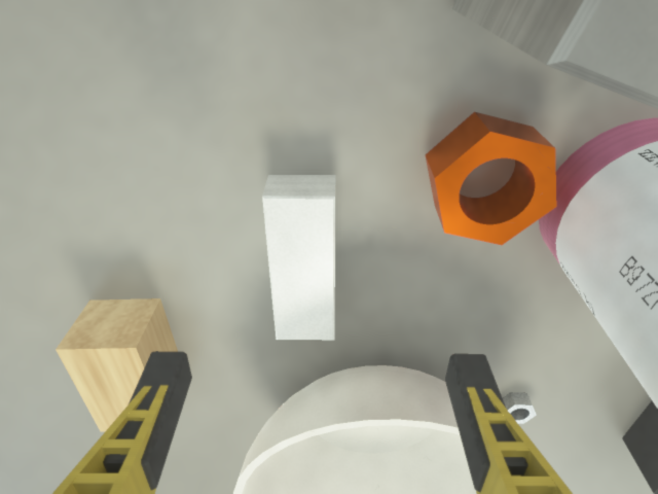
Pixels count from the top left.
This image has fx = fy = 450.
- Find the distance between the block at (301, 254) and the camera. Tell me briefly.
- The depth of the block at (301, 254) is 5.6 inches.
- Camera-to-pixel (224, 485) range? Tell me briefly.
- From the viewpoint of this photo, pixel (224, 485) is 9.8 inches away.
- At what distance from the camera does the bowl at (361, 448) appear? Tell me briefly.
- Measured from the camera, the bowl at (361, 448) is 8.6 inches away.
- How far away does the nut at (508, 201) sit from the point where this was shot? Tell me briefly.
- Measured from the camera, the nut at (508, 201) is 5.5 inches away.
